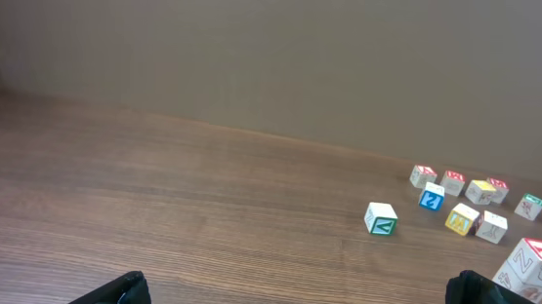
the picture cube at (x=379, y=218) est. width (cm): 4.1
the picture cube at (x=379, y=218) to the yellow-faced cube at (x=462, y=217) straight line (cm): 13.1
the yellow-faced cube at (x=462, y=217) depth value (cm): 43.4
